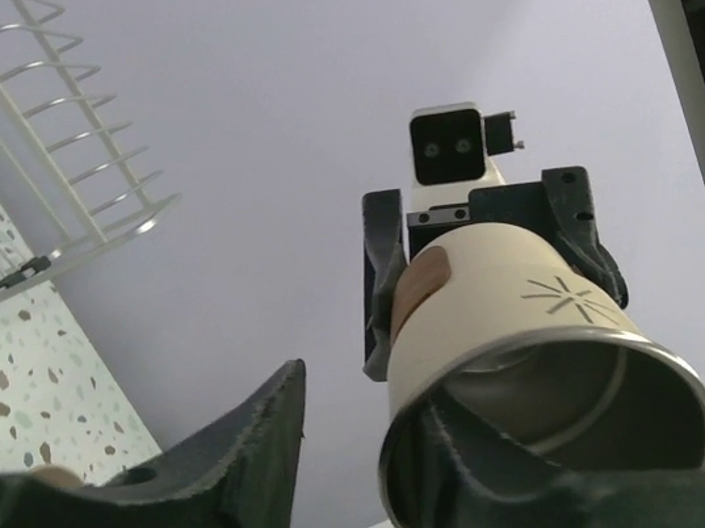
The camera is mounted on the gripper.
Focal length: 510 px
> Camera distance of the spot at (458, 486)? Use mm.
Approximately 65 mm.
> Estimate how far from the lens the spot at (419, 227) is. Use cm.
Approximately 27.7 cm.
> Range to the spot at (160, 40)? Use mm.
Approximately 724 mm.
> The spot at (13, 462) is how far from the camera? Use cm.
Approximately 51.7 cm.
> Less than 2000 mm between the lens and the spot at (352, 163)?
Yes.
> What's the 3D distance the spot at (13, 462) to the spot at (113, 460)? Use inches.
Approximately 6.0 in.
